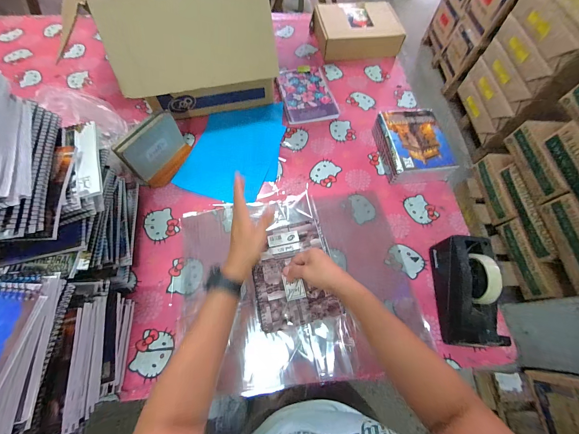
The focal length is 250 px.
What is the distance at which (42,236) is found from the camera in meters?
0.330

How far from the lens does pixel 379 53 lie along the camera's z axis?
0.840 metres

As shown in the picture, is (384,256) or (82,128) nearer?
(82,128)

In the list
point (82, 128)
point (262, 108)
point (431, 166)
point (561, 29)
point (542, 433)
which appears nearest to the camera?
point (82, 128)

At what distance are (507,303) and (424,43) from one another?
7.108 ft

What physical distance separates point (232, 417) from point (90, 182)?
1.099 m

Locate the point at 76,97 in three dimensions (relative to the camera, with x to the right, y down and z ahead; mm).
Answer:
(-513, -289, 593)

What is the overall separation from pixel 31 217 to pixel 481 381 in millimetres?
1678

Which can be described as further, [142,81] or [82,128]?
[142,81]

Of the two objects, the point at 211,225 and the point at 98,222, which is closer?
the point at 98,222

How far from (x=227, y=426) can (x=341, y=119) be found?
1.230 meters

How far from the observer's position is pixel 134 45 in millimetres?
487

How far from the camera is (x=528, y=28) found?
4.335ft

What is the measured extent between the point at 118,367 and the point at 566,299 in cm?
161.6

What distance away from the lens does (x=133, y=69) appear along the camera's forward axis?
1.650 feet

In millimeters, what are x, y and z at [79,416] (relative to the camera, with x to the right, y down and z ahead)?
(-274, 261, 322)

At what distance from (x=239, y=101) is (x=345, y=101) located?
32.7 centimetres

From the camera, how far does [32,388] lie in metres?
0.255

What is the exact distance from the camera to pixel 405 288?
0.533 metres

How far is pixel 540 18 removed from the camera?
4.130ft

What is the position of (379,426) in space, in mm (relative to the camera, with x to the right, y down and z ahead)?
(114, 265, 309)

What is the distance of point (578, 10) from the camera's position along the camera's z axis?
1.089 m

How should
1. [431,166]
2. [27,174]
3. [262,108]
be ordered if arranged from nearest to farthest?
[27,174], [431,166], [262,108]
